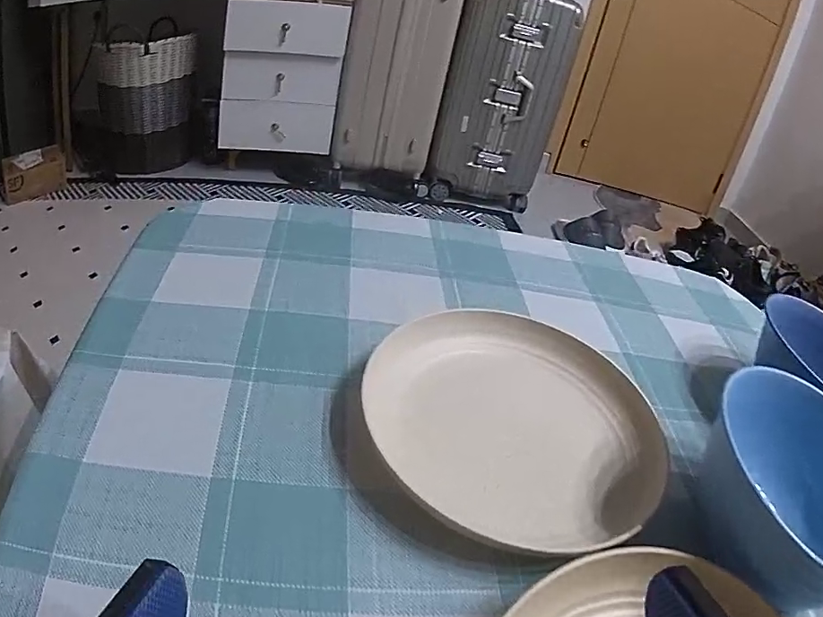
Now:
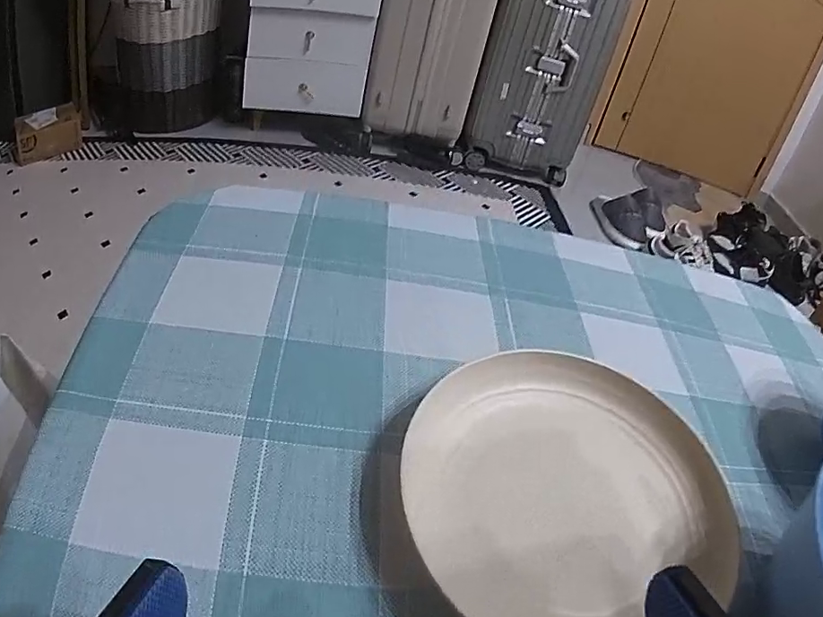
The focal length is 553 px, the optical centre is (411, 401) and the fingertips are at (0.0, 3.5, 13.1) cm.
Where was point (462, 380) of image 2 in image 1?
[410, 333]
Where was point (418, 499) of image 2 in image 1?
[379, 421]
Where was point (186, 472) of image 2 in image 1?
[183, 406]
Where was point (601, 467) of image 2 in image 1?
[539, 401]
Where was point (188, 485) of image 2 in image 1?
[186, 415]
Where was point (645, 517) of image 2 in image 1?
[582, 439]
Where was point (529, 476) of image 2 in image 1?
[475, 405]
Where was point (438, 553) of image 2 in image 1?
[398, 461]
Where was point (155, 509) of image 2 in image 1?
[158, 433]
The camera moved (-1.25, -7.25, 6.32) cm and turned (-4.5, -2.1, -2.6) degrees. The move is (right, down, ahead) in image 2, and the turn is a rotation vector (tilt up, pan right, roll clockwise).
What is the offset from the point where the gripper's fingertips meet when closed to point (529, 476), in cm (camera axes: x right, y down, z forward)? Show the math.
In image 1: (475, 405)
Lens distortion: small
Corrected for the turn = (475, 405) rotated by (4.5, 2.1, 2.6) degrees = (497, 365)
Parallax in y = 365 - 476 = -111 px
Pixels from centre = 365 - 401 = -36 px
Depth = (focal length × move down - pixels from centre × move ahead) / parallax = (553 × (-7.25) - (-36) × 6.32) / (-111) = (-4009.25 - (-227.52)) / (-111) = -3781.73 / (-111) = 34.1 cm
Right of the camera ≈ 7.5 cm
Down from the camera ≈ 4.7 cm
From the fingertips = (right, down, depth) - fingertips = (7.5, 4.7, 34.1) - (0.0, 3.5, 13.1) = (7.5, 1.2, 21.0) cm
Is that point where the fingertips would close? no
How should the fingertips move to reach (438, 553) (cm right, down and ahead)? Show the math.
In image 1: (398, 461)
Lens distortion: small
Corrected for the turn = (398, 461) rotated by (4.5, 2.1, 2.6) degrees = (417, 417)
Parallax in y = 417 - 553 = -136 px
Pixels from centre = 417 - 401 = 16 px
Depth = (focal length × move down - pixels from centre × move ahead) / parallax = (553 × (-7.25) - 16 × 6.32) / (-136) = (-4009.25 - 101.12) / (-136) = -4110.37 / (-136) = 30.2 cm
Right of the camera ≈ 1.5 cm
Down from the camera ≈ 8.6 cm
From the fingertips = (right, down, depth) - fingertips = (1.5, 8.6, 30.2) - (0.0, 3.5, 13.1) = (1.5, 5.1, 17.1) cm
Is that point where the fingertips would close? no
